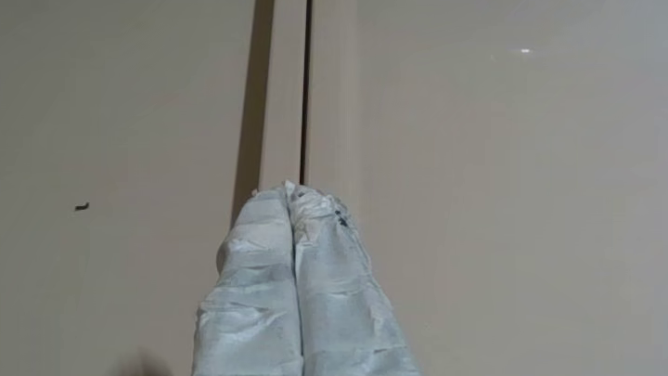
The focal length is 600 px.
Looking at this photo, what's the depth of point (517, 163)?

27.4 cm.

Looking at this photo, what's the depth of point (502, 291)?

23.8 cm.

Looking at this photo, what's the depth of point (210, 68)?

28.6 cm.

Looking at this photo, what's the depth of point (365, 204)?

25.4 cm.

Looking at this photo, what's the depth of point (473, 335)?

22.6 cm.

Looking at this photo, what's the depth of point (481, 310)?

23.2 cm.

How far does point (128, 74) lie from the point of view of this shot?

Around 27.9 cm.

